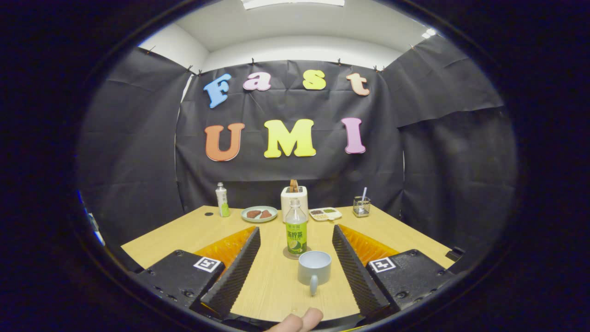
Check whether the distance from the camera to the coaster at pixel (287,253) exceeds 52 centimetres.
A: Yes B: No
B
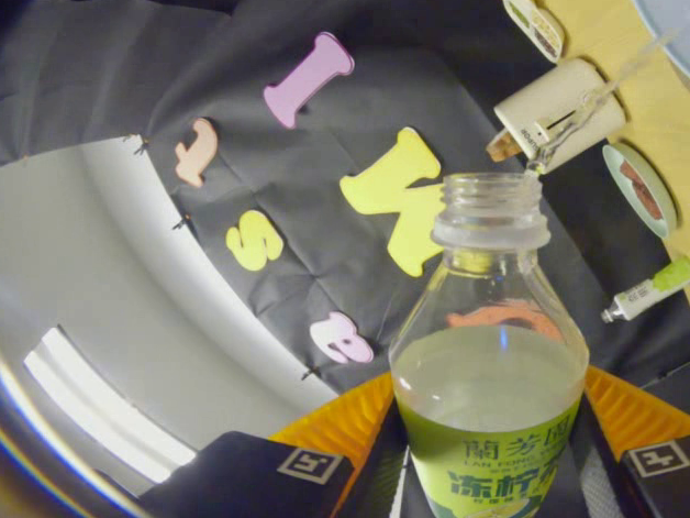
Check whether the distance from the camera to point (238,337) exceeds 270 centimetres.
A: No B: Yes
A
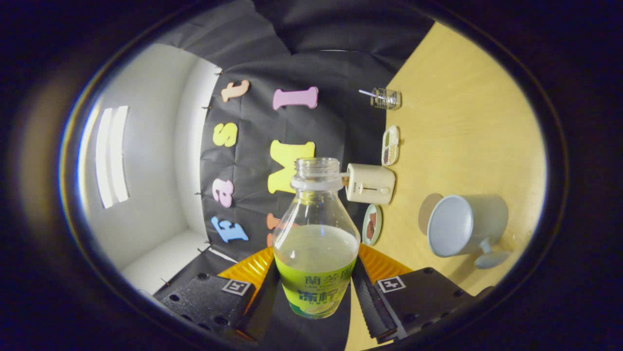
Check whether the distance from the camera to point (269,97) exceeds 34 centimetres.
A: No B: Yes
B
